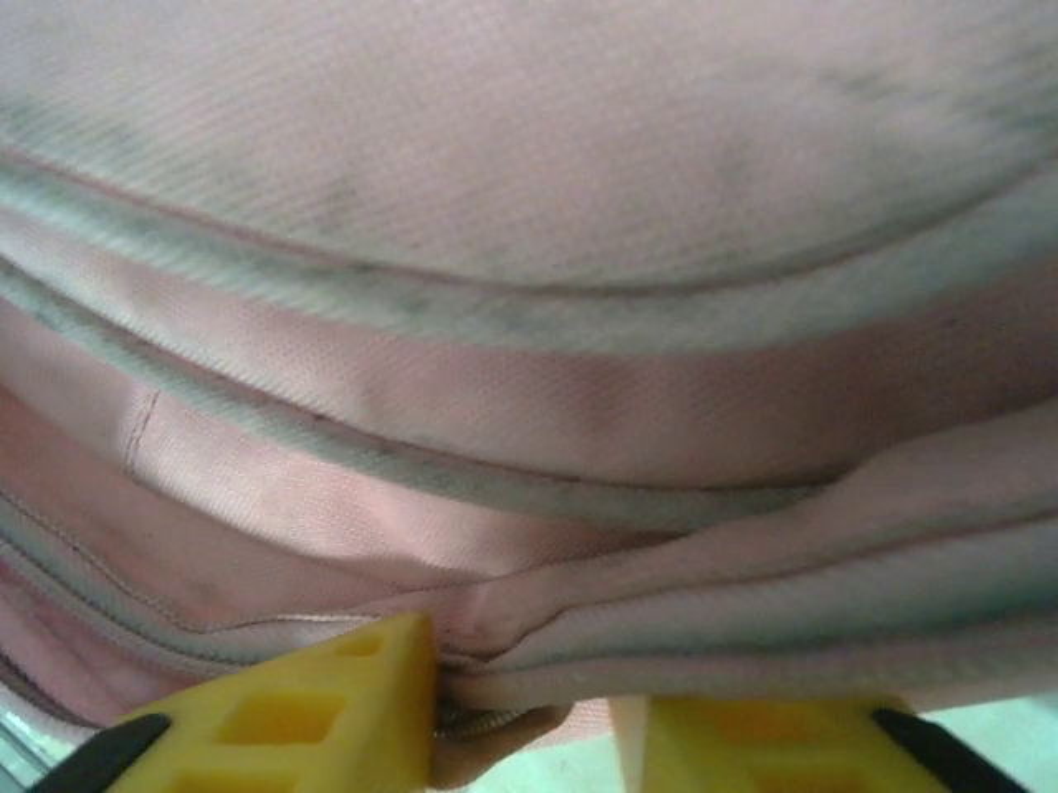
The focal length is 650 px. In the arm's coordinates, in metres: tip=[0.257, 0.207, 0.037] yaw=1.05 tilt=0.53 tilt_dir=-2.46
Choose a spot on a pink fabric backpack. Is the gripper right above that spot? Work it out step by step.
Pink fabric backpack: at (612, 337)
Spot straight below the gripper: (533, 649)
Offset right in the picture ≈ 0.012 m
Offset up in the picture ≈ 0.047 m
Picture right, in the arm's axes = (cos(yaw), sin(yaw)) = (cos(1.05), sin(1.05)) = (0.498, 0.867)
Picture up, in the arm's axes = (-sin(yaw), cos(yaw)) = (-0.867, 0.498)
Move = offset right × picture right + offset up × picture up = 0.012 × (0.498, 0.867) + 0.047 × (-0.867, 0.498) = (-0.035, 0.034) m
Target = tip + move = (0.257, 0.207) + (-0.035, 0.034) = (0.222, 0.241) m
Length of the move = √((-0.035)² + 0.034²) = 0.049 m
Lined up (within 0.02 m)? 0.049 ≥ 0.02, so no
